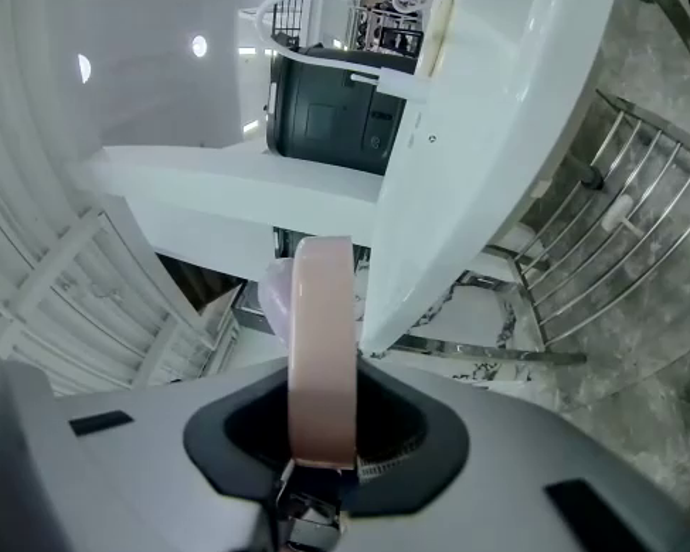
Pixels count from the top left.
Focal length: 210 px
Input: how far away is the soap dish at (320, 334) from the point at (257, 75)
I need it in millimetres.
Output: 5580 mm
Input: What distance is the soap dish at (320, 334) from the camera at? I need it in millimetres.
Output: 84 mm
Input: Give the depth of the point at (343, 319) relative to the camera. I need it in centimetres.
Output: 8.7 cm
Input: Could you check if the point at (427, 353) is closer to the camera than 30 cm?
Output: no
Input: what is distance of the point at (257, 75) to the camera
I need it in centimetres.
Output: 319.6 cm
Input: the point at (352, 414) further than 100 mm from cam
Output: no
